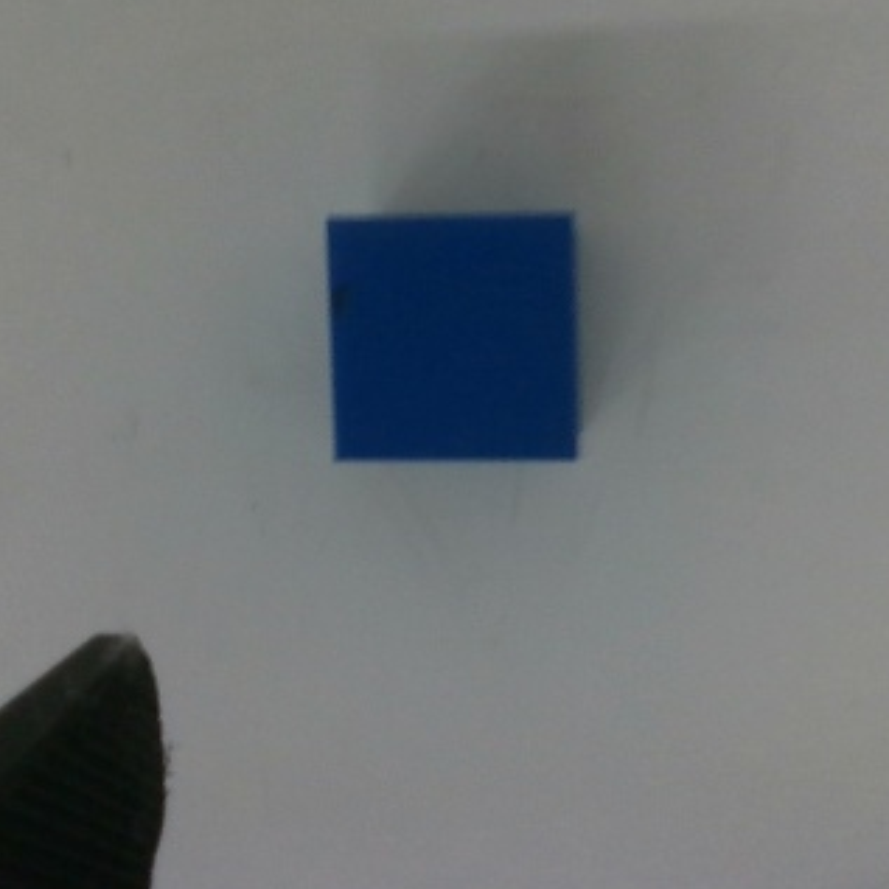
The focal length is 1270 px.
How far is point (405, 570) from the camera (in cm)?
31.2
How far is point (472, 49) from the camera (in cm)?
30.1
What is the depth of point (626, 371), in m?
0.304
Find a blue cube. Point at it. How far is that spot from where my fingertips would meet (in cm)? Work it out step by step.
Where the fingertips would meet: at (540, 729), depth ≈ 11.9 cm
Blue cube: at (450, 335), depth ≈ 26.3 cm
Forward = object depth − fingertip depth = 26.3 − 11.9 = 14.4 cm
Right of the fingertips ≈ -1.1 cm
Down from the fingertips ≈ -4.3 cm
Straight-line distance = √(forward² + right² + down²) = √(14.4² + (-1.1)² + (-4.3)²) = 15.1 cm
